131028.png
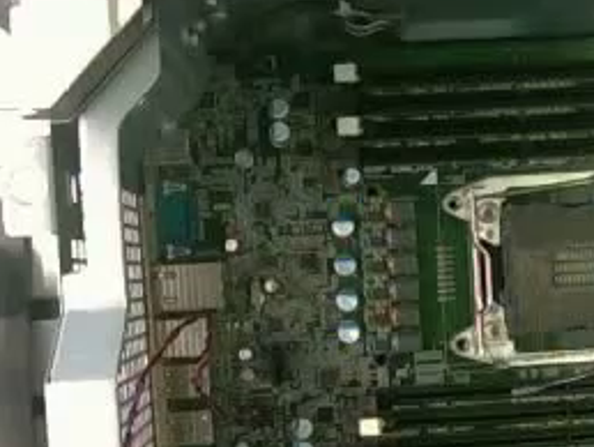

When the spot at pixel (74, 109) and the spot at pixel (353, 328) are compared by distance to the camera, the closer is the spot at pixel (74, 109).
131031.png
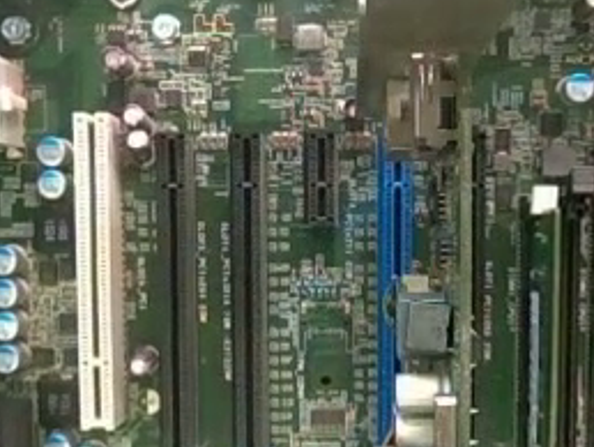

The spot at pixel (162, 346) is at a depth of 25.8 cm.
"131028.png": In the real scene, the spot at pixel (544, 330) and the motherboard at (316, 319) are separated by 9.0 cm, point to point.
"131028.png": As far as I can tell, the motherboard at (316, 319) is 35.7 cm from the camera.
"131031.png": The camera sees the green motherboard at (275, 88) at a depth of 25.9 cm.
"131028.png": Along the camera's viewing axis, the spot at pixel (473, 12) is 32.9 cm out.
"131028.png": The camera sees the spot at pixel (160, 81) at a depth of 23.6 cm.
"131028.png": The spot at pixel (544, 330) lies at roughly 35.2 cm from the camera.
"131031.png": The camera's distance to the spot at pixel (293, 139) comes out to 25.8 cm.
